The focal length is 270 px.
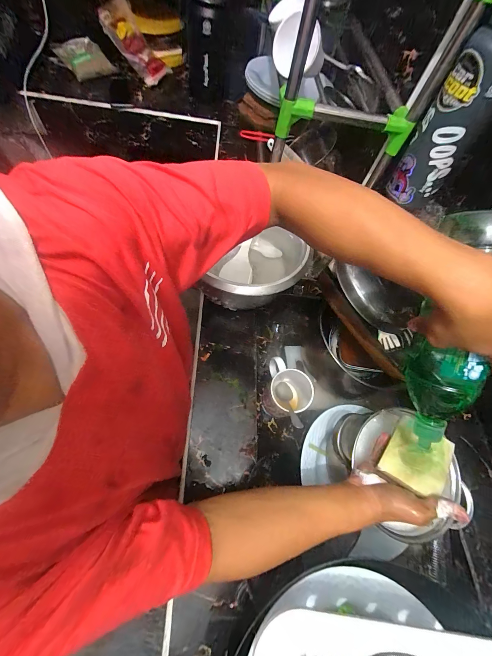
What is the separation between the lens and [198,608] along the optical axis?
0.361 metres

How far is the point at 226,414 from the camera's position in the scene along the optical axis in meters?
0.477

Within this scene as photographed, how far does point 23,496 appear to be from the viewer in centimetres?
16.4

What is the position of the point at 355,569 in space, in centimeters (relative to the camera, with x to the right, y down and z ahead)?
(13.4, 29.6, 32.6)

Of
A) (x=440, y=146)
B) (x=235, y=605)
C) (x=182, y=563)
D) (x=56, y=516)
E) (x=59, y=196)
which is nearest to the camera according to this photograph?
(x=56, y=516)

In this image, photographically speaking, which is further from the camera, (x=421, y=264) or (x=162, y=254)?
(x=162, y=254)

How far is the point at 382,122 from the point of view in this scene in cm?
47.6

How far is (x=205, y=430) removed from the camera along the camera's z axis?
0.460 metres

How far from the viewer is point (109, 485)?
217 millimetres

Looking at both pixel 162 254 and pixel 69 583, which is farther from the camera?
pixel 162 254

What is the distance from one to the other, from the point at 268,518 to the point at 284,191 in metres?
0.366

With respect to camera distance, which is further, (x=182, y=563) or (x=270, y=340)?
(x=270, y=340)

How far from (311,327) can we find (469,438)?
0.375m

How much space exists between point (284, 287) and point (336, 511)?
0.330 metres

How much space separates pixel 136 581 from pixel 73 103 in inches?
49.91

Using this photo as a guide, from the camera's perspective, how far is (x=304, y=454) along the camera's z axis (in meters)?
0.491

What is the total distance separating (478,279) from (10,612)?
0.380 metres

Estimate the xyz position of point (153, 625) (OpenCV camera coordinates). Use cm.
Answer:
(-29.4, 94.6, 84.7)

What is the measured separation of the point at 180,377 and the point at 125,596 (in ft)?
0.738

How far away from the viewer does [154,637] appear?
788mm

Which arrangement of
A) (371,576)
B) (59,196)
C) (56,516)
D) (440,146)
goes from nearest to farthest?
1. (56,516)
2. (59,196)
3. (371,576)
4. (440,146)

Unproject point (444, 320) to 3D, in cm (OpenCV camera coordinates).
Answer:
(17.5, -0.7, 23.5)

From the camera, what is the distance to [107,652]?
27.84 inches
